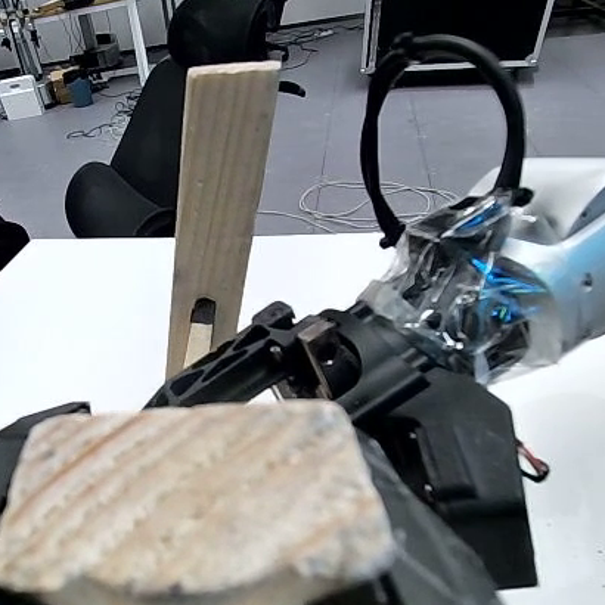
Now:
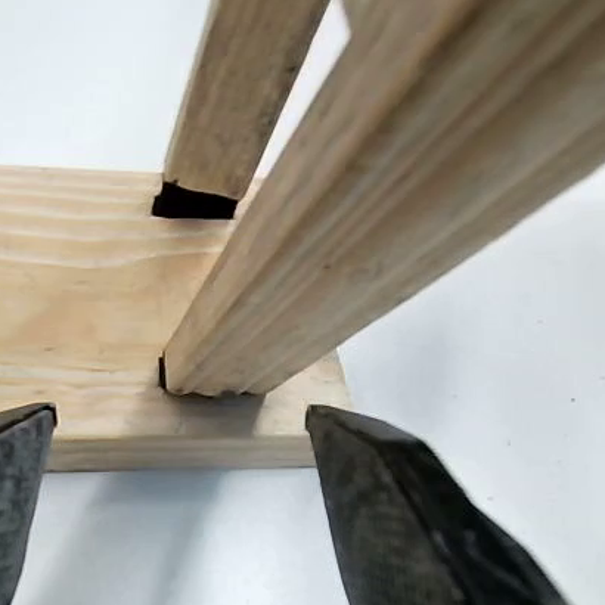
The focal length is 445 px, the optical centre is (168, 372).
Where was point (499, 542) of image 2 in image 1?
on the gripper
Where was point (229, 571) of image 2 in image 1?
out of view
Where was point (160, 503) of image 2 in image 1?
out of view
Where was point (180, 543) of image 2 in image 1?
out of view
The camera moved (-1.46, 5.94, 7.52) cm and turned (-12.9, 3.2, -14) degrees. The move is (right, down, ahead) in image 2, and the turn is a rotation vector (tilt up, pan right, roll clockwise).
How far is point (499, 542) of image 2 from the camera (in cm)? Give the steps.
Same point in image 1: it moves with the camera, so can't triangulate
Depth by eye ≈ 5.7 cm
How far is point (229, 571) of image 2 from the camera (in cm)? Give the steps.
Same point in image 1: out of view, so can't triangulate
Depth by eye ≈ 14.2 cm
